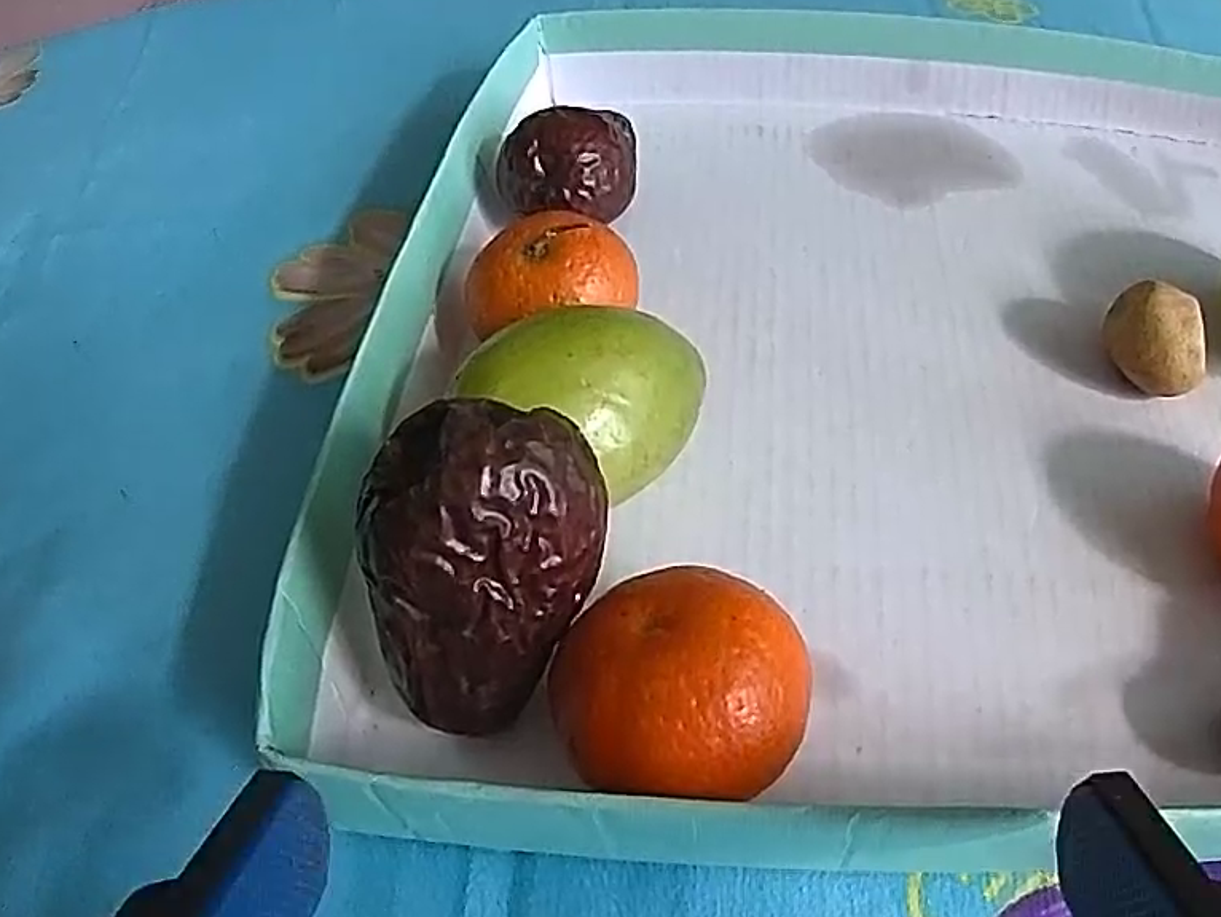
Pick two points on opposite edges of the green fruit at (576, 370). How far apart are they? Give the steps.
Real span ~ 3.8 cm
Edge pixels: (511, 326), (685, 444)
Span in pixels = sqrt((685 - 511)**2 + (444 - 326)**2) = 210 px
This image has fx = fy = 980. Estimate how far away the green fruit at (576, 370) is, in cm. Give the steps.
Depth = focal length * real span / span in pixels = 980 * 3.8 / 210 = 17.7 cm
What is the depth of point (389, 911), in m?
0.144
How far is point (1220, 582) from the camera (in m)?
0.172
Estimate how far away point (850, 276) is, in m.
0.226
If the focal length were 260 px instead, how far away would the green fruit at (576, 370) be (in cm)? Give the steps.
Depth = focal length * real span / span in pixels = 260 * 3.8 / 210 = 4.7 cm
